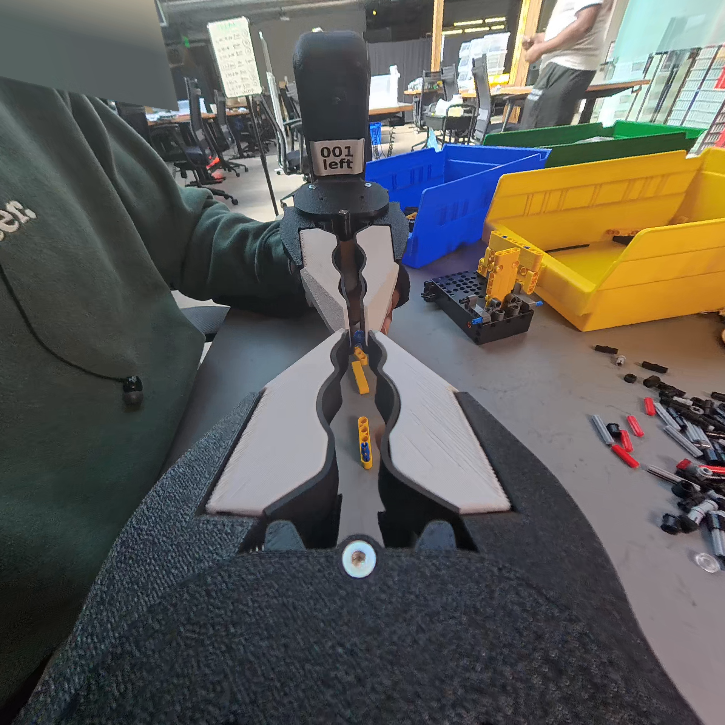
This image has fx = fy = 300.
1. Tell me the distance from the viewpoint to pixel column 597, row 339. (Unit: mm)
Roughly 289 mm
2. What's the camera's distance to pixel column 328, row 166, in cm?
Roughly 23 cm
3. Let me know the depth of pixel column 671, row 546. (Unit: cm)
Roughly 16 cm
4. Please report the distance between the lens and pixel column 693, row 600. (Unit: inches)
Roughly 6 in
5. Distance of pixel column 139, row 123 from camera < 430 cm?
Yes
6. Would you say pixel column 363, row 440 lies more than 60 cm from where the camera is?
No
